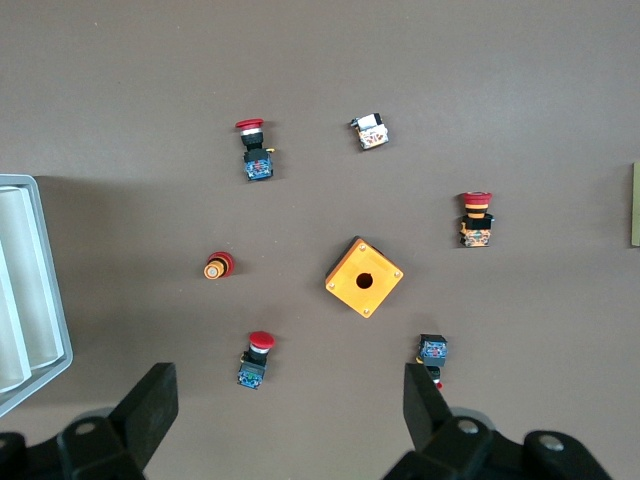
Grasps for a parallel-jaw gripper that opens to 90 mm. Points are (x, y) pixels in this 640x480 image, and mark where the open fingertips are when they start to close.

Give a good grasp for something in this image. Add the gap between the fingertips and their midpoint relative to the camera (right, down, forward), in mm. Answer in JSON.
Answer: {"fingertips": [[238, 350], [274, 361]], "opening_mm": 57, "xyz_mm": [-99, 166, 575]}

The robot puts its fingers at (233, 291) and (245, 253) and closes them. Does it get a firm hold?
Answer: No

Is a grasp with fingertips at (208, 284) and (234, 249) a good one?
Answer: Yes

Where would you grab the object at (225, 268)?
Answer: [[204, 244], [237, 286]]

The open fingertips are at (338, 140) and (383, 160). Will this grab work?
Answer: No

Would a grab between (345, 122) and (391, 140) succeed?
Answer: Yes

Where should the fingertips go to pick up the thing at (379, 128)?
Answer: [[350, 138], [389, 124]]

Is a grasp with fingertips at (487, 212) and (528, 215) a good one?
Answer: No

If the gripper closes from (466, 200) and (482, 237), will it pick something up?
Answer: No

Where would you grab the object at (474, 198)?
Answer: [[453, 219], [495, 218]]

